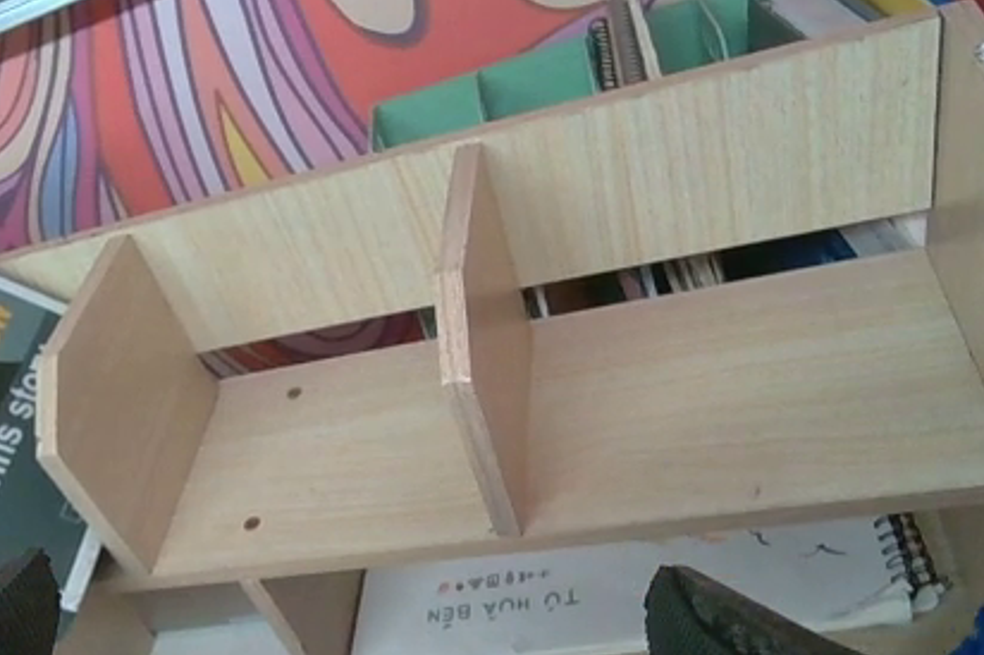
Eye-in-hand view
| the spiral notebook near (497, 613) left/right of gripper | right |
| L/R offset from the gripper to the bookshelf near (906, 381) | 220 mm to the right |
